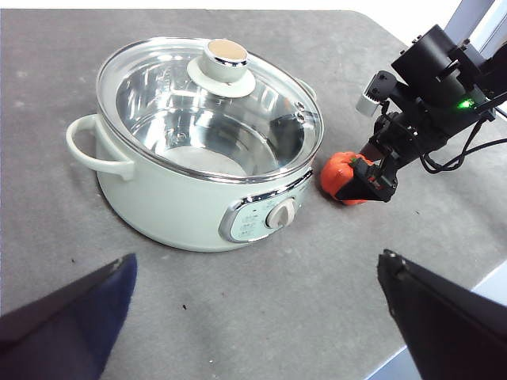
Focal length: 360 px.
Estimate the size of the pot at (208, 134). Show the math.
Real size ~ 23.5 cm
Edges: (97, 88), (302, 200)
Size in the image = sqrt((302 - 97)**2 + (200 - 88)**2) = 234 px
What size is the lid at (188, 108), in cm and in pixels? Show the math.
Real size ~ 24.3 cm
Edges: (99, 105), (319, 114)
Size in the image = sqrt((319 - 99)**2 + (114 - 105)**2) = 220 px
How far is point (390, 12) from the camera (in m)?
1.219
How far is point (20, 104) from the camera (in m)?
0.499
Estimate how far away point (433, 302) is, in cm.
9.9
